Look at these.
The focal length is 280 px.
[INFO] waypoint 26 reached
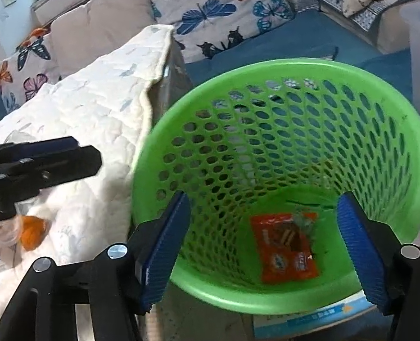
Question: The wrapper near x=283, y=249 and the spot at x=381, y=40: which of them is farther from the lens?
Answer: The spot at x=381, y=40

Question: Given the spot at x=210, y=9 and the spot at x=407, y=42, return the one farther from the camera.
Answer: The spot at x=210, y=9

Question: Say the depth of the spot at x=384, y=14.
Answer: 58.7cm

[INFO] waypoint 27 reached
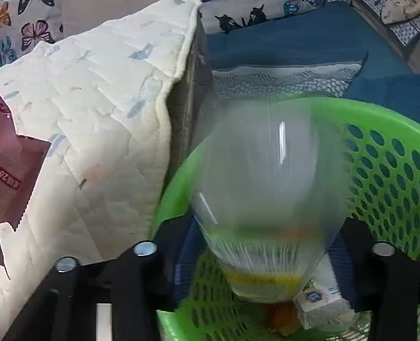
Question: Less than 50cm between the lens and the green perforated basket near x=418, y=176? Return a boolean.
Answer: True

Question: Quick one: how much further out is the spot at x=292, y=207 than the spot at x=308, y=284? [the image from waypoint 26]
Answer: 7.5cm

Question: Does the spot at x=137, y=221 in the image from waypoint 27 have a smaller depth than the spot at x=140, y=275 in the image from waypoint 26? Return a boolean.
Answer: False

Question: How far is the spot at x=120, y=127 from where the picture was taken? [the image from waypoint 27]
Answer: 28.9cm

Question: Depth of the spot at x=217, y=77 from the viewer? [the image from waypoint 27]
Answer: 80.6cm

